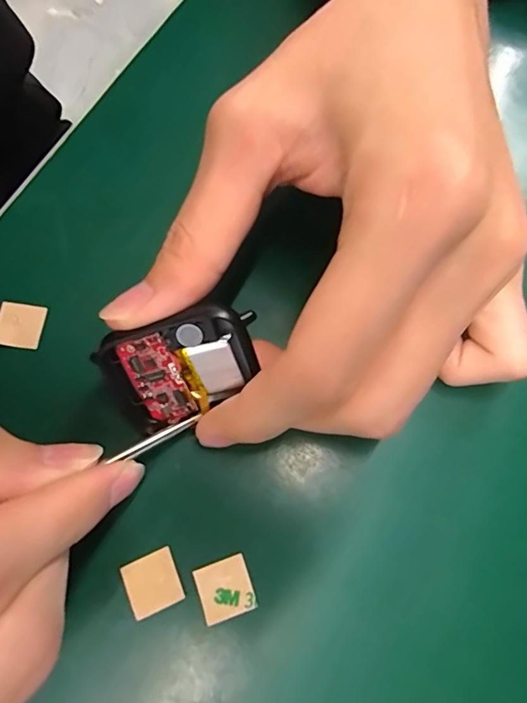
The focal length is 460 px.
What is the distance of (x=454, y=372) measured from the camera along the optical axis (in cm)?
14.3

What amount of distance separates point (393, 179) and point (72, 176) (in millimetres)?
132

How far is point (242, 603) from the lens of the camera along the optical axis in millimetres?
133

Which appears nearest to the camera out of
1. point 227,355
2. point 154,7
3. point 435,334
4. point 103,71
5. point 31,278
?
point 435,334

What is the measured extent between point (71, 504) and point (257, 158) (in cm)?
9.9

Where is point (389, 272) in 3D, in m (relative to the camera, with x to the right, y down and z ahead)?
(0.026, -0.016, 0.094)

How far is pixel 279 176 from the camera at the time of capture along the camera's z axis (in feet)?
0.41

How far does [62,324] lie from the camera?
160mm

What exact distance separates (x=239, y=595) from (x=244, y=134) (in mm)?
128

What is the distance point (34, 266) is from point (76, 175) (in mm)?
39

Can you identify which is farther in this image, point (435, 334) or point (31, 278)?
point (31, 278)

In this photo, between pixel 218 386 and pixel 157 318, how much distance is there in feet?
0.10

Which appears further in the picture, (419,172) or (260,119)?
(260,119)

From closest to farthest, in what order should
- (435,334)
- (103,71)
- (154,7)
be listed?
1. (435,334)
2. (103,71)
3. (154,7)

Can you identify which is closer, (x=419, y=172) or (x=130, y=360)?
(x=419, y=172)

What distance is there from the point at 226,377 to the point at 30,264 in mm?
88

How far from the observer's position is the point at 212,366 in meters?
0.14

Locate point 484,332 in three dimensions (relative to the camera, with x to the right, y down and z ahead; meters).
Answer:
(0.067, -0.006, 0.138)

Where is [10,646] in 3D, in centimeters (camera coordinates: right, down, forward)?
(-5.0, 5.8, 9.0)

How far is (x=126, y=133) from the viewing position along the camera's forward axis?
0.18 m

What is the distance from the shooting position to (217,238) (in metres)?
0.12

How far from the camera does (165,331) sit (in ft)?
0.41

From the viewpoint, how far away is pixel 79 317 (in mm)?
161
